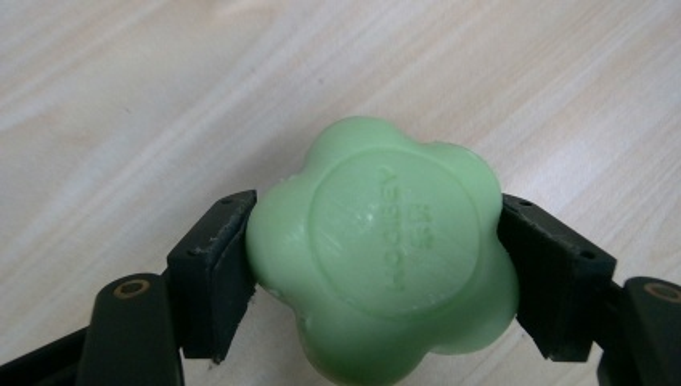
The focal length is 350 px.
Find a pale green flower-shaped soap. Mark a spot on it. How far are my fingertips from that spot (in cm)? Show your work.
Where the fingertips would meet: at (370, 216), depth ≈ 11.4 cm
Pale green flower-shaped soap: at (376, 253), depth ≈ 7.1 cm
Forward = object depth - fingertip depth = 7.1 - 11.4 = -4.3 cm
Right of the fingertips ≈ -0.2 cm
Down from the fingertips ≈ 0.5 cm
Straight-line distance = sqrt(forward^2 + right^2 + down^2) = sqrt((-4.3)^2 + (-0.2)^2 + 0.5^2) = 4.3 cm
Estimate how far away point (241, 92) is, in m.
0.129
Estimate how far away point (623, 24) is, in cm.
14.1
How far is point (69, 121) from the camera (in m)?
0.124
